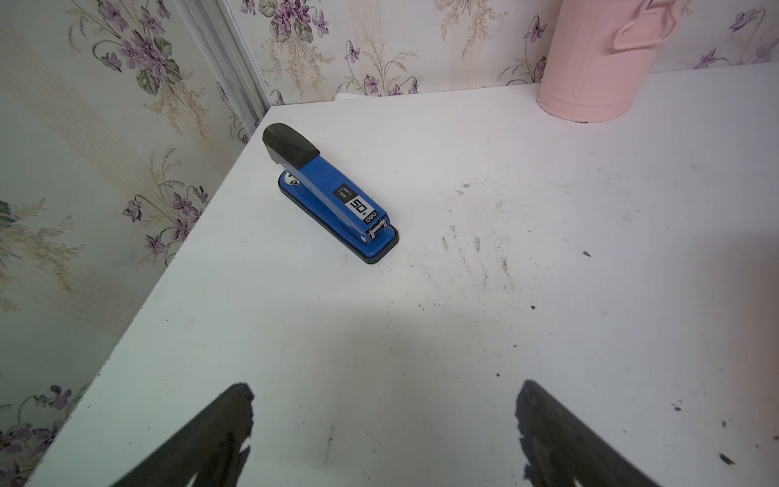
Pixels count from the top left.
Q1. hmm, the blue stapler... left of my hand or right? Reply in plain English.
A1. To grasp the blue stapler, the jaws have to slide left.

Q2. How far is it, along the gripper's heading, from the fingertips to the blue stapler? Give it in millimeters. Reply in plain English.
A2. The forward distance from the fingertips along the gripper's axis to the blue stapler is 155 mm.

